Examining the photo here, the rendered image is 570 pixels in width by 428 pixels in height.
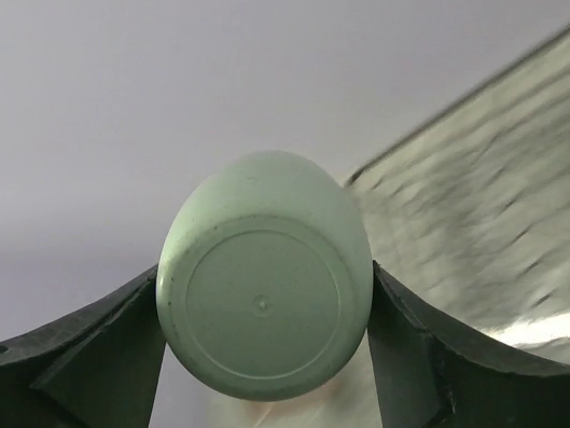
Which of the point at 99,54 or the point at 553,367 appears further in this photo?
the point at 99,54

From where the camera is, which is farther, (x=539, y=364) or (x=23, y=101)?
(x=23, y=101)

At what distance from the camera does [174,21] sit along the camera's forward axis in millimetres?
357

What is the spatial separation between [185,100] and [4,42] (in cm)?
16.5

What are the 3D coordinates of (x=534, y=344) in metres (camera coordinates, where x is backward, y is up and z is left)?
(-0.404, -0.126, -0.242)

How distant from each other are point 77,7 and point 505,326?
487 mm

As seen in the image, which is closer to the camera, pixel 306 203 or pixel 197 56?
pixel 306 203

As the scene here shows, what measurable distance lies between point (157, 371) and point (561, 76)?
46.3cm

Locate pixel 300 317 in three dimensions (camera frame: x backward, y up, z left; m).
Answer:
(-0.106, -0.026, -0.004)

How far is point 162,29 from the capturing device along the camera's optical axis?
0.364 m

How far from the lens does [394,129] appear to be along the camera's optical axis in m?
0.557

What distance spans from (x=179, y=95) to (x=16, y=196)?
0.334 m

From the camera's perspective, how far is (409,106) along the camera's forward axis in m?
0.511

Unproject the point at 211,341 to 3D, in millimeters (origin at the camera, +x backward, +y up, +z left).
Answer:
(-108, -33, 19)

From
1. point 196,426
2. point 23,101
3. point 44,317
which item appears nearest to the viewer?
point 23,101

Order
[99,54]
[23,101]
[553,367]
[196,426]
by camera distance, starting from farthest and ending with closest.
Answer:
[196,426]
[23,101]
[99,54]
[553,367]

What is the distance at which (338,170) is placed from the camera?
64.5 centimetres

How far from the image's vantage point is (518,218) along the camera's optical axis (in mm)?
431

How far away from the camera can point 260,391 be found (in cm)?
11.1

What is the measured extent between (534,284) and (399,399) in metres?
0.380

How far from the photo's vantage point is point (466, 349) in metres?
0.077

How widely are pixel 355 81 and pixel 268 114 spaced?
105mm

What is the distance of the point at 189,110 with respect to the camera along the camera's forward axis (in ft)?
1.545
